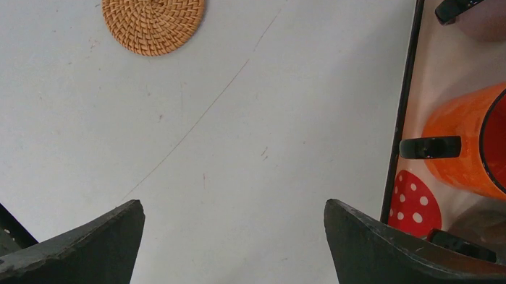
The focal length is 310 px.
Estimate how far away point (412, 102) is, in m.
0.278
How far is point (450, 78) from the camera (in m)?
0.273
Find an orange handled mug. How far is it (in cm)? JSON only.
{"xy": [478, 144], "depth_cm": 19.5}
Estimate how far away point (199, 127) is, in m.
0.300
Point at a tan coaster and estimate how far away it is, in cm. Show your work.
Pixel: (151, 20)
Endpoints: (107, 25), (197, 25)
Apparent span = 197 - 107 = 90 px
True span ≈ 8.9 cm
Depth = focal length · true span / apparent span = 310 · 8.9 / 90 = 30.7 cm
